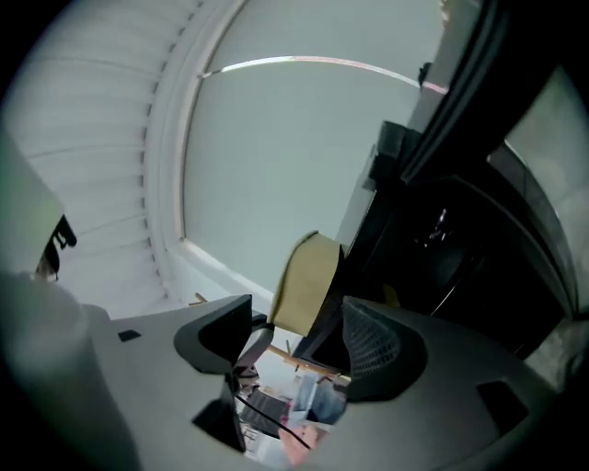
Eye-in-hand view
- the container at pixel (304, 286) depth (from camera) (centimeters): 13.0
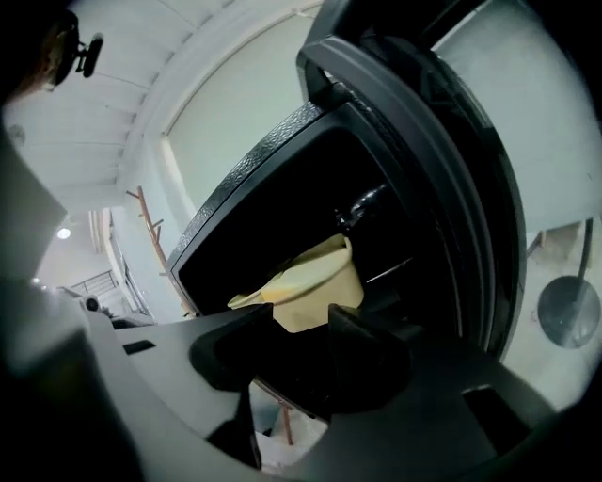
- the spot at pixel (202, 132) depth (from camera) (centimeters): 81.8
